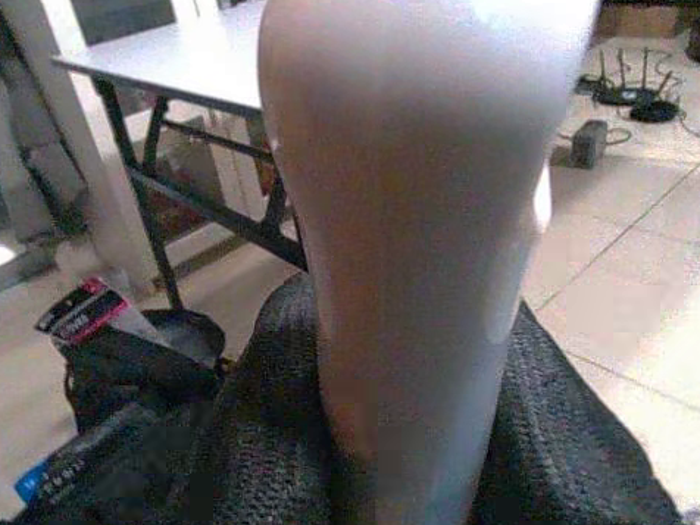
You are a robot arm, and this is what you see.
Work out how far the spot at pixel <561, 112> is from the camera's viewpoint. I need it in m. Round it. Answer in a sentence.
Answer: Its depth is about 0.06 m.
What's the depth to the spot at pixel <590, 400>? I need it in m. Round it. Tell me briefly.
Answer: Somewhere near 0.07 m.
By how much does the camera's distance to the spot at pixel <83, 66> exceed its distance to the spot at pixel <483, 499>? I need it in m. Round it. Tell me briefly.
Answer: About 0.87 m further away.
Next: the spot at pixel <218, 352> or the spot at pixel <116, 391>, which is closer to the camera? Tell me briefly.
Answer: the spot at pixel <116, 391>
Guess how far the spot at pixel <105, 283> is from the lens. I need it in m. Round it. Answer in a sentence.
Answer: I'd estimate 0.93 m.
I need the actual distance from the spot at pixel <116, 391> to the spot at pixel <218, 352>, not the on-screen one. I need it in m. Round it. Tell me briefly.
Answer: Estimated: 0.22 m.
